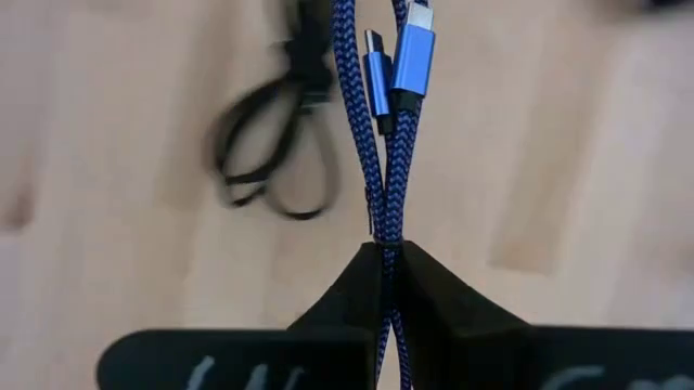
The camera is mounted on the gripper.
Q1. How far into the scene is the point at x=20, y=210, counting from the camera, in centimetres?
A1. 20.3 centimetres

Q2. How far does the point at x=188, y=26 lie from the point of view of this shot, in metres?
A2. 0.200 metres

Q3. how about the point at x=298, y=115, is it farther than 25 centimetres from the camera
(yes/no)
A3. no

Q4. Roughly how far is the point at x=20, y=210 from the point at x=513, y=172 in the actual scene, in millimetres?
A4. 300 millimetres

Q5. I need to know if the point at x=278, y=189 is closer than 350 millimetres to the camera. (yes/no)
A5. yes

